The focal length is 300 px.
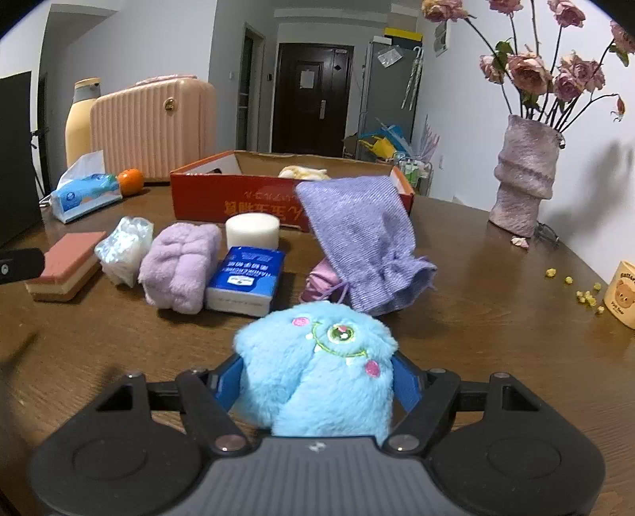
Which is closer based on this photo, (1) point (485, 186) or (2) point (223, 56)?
(1) point (485, 186)

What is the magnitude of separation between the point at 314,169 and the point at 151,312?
1.407 ft

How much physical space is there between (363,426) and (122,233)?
254 millimetres

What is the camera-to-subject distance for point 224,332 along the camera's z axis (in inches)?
8.46

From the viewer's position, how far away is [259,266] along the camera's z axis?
0.25 meters

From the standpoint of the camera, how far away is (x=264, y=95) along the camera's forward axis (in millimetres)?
3797

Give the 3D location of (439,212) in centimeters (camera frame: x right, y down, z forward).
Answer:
(24.0, -14.7, 53.8)

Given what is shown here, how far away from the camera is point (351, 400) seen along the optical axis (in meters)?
0.11

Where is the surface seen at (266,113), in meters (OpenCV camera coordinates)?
(-0.823, -2.722, 4.026)

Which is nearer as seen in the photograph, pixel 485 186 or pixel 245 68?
pixel 485 186

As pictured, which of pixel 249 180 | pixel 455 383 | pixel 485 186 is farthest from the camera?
pixel 485 186

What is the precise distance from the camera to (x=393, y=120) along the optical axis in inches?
102.88

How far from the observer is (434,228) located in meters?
0.46

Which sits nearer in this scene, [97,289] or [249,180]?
[97,289]

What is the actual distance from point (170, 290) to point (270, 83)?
487.0cm

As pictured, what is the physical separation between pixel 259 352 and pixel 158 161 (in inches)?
23.28

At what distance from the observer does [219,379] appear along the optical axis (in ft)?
0.33

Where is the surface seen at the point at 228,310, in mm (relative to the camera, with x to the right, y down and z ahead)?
(-71, 19, 227)

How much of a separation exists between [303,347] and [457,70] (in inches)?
79.11

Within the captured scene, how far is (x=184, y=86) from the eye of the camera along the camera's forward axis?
1.452 ft

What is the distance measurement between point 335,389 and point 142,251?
21.9 cm

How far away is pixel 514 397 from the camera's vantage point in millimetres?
73

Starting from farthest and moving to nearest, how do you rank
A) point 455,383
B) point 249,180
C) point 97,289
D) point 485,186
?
point 485,186, point 249,180, point 97,289, point 455,383
